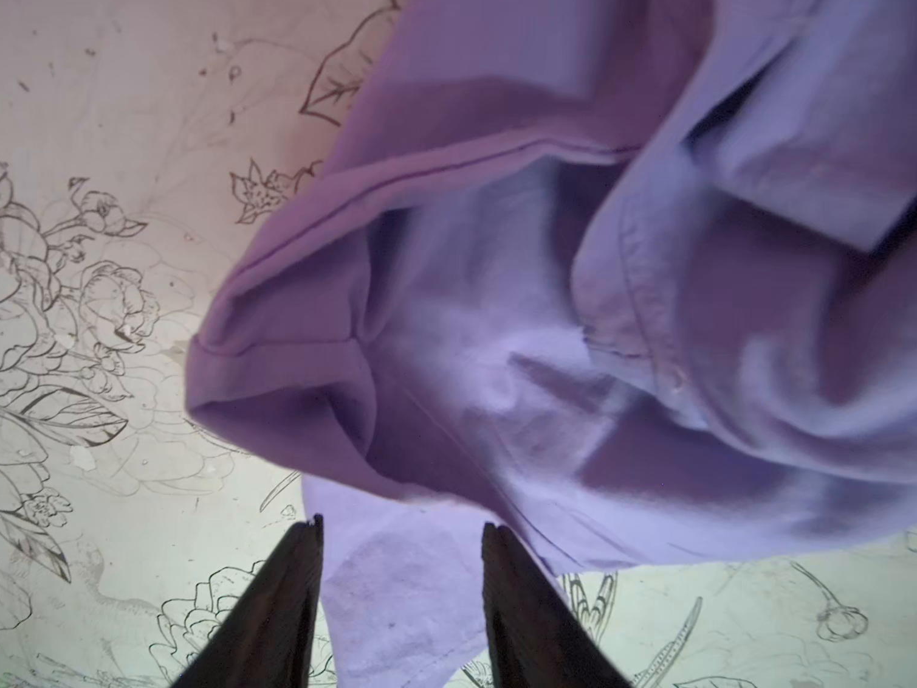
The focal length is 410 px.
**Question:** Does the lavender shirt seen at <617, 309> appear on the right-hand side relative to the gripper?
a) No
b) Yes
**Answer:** b)

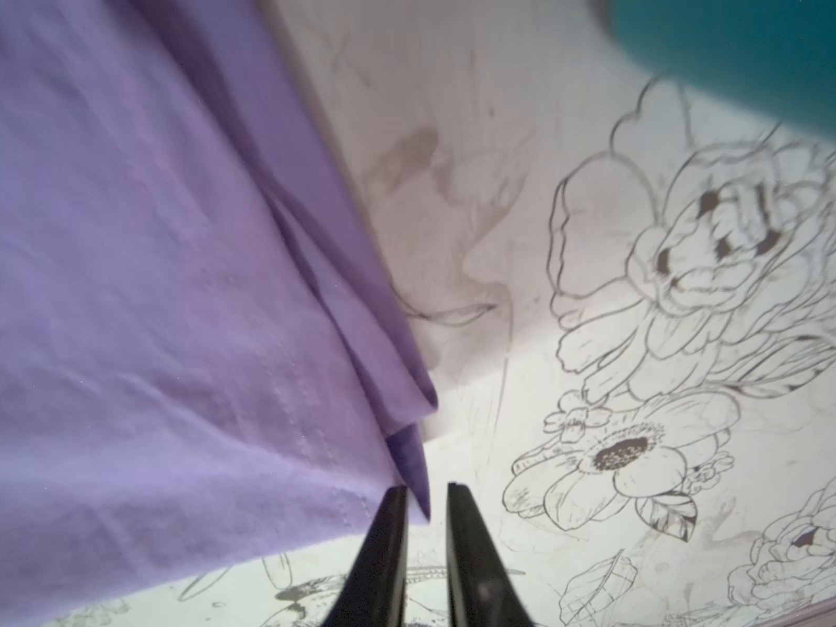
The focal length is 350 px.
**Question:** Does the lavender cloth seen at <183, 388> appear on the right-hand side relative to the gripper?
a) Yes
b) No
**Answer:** b)

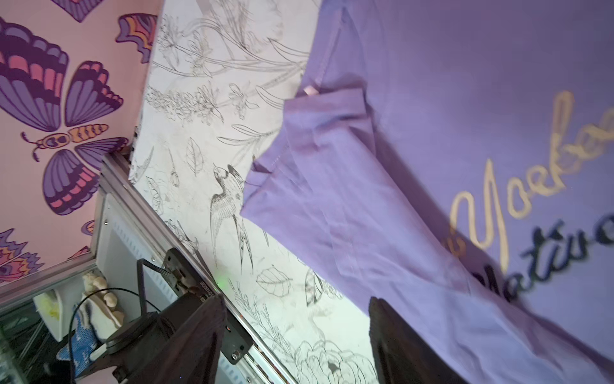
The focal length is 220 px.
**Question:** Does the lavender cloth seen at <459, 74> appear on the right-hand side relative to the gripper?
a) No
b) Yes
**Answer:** b)

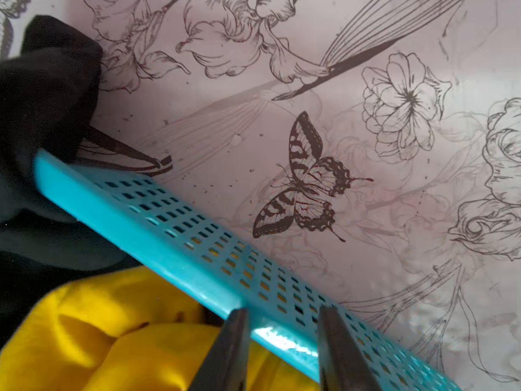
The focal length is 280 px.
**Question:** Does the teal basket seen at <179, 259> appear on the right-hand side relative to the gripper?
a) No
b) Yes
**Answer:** a)

